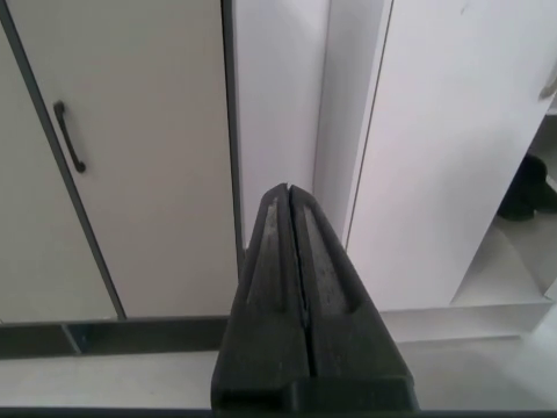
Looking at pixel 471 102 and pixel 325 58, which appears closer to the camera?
pixel 471 102

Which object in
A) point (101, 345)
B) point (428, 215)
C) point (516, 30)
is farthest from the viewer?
point (101, 345)

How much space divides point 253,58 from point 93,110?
28.1 cm

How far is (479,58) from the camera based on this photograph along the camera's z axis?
0.39 m

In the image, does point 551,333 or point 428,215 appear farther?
point 551,333

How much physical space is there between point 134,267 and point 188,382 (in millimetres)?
250

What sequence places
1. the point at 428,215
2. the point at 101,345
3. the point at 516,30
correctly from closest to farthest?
the point at 516,30 < the point at 428,215 < the point at 101,345

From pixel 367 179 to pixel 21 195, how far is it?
408 mm

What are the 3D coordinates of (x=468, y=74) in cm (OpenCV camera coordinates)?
(19.3, -13.7, 40.1)

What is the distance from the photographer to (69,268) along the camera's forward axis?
1.672 feet

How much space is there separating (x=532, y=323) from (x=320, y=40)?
63.5 cm

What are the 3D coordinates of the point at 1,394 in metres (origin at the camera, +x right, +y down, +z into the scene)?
(-0.465, 0.311, 0.609)

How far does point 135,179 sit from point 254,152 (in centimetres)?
28.5

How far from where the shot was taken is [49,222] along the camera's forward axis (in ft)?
1.50

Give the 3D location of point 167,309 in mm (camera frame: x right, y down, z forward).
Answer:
(-172, 157, 584)

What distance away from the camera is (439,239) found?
544mm

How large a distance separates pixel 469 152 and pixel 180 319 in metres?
0.48

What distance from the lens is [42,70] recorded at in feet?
1.15

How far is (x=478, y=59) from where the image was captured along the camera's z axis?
1.291 feet

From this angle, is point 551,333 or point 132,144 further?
point 551,333

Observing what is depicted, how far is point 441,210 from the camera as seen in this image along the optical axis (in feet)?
1.68

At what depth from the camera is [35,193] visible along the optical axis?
1.408 ft

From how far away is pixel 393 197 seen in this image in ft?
1.61
